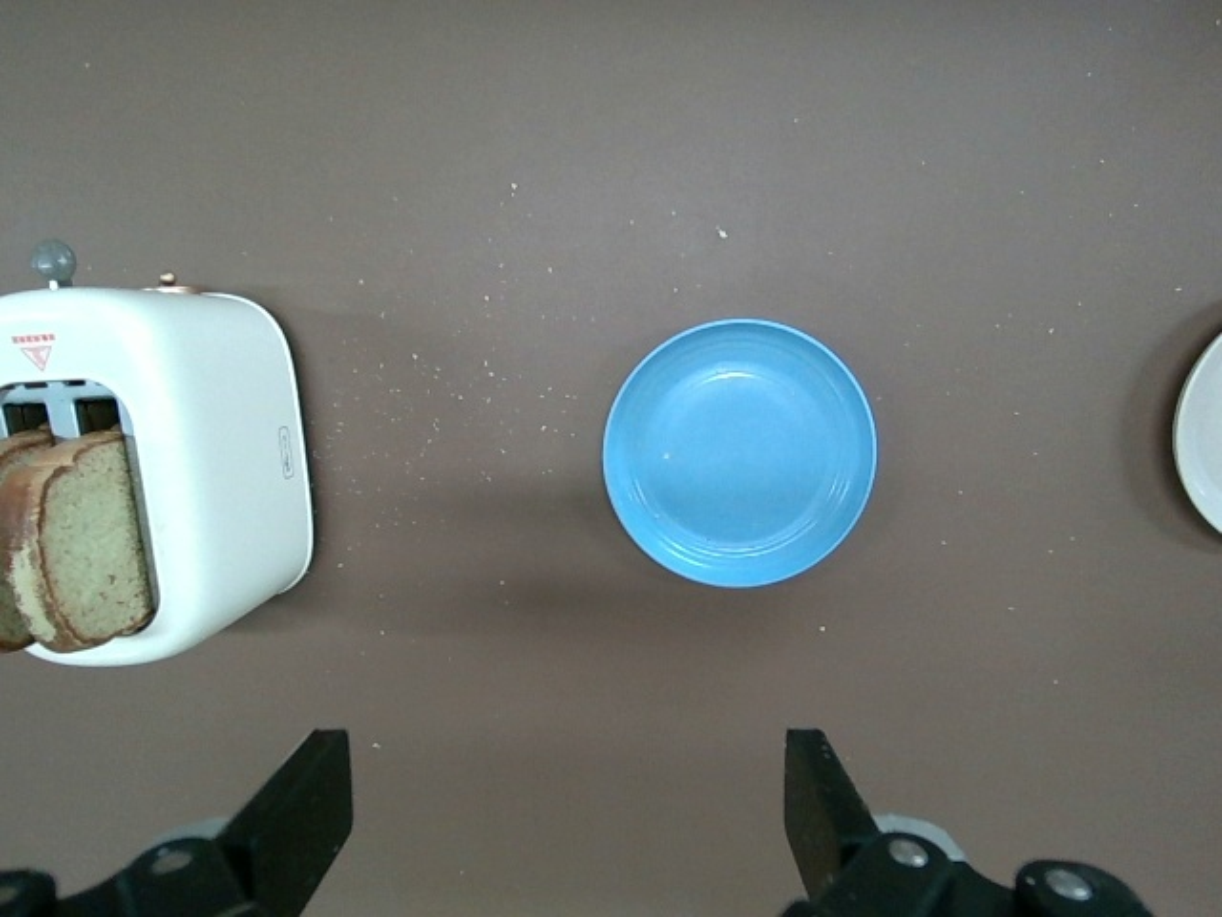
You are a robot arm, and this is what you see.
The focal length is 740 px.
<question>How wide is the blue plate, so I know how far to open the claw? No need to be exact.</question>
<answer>Roughly 200 millimeters.</answer>
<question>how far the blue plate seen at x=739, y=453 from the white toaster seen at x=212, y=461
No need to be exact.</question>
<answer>Roughly 354 millimeters.</answer>
